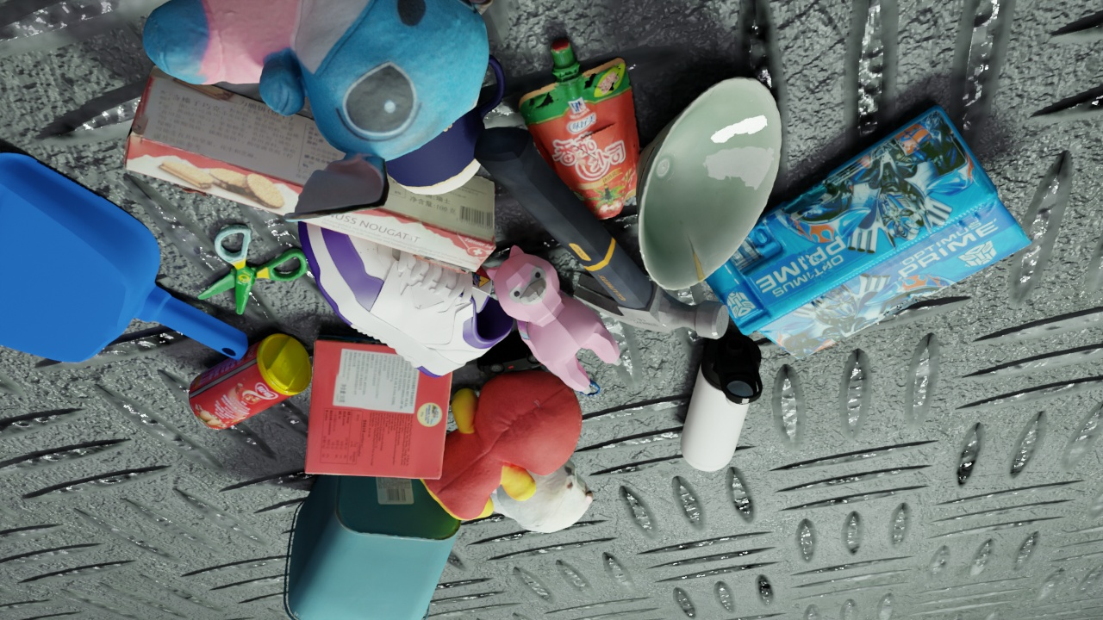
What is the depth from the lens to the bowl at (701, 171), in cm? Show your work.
Edges: (640, 250), (779, 111)
True span parallel to the image plane ≈ 15.8 cm
Apparent span = √((779 - 640)² + (250 - 111)²) = 197 px
Focal length ≈ 790 px
Distance = focal length × true span / apparent span = 790 × 15.8 / 197 = 63.4 cm
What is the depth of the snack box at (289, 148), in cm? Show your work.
Edges: (134, 118), (494, 226)
True span parallel to the image plane ≈ 29.3 cm
Apparent span = √((494 - 134)² + (226 - 118)²) = 376 px
Distance = focal length × true span / apparent span = 790 × 29.3 / 376 = 61.6 cm
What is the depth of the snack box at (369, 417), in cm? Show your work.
Edges: (309, 406), (449, 406)
True span parallel to the image plane ≈ 14.8 cm
Apparent span = 449 - 309 = 140 px
Distance = focal length × true span / apparent span = 790 × 14.8 / 140 = 83.5 cm
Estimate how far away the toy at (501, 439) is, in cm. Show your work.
Edges: (424, 483), (576, 394)
True span parallel to the image plane ≈ 20.0 cm
Apparent span = √((576 - 424)² + (483 - 394)²) = 176 px
Distance = focal length × true span / apparent span = 790 × 20.0 / 176 = 89.8 cm
